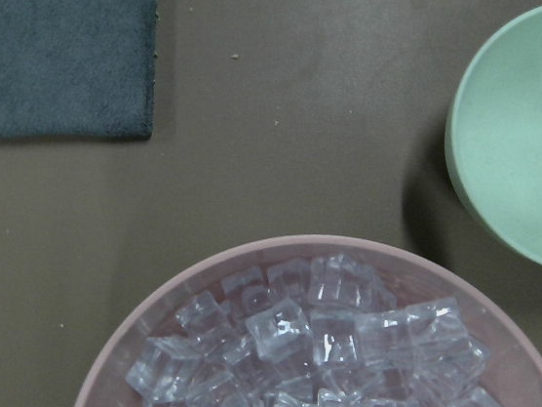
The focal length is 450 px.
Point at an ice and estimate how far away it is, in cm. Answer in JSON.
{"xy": [161, 374], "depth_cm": 20.8}
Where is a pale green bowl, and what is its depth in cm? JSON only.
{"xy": [507, 127], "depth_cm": 26.8}
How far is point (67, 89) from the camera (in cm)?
27.7
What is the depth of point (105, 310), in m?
0.278
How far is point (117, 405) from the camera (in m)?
0.196
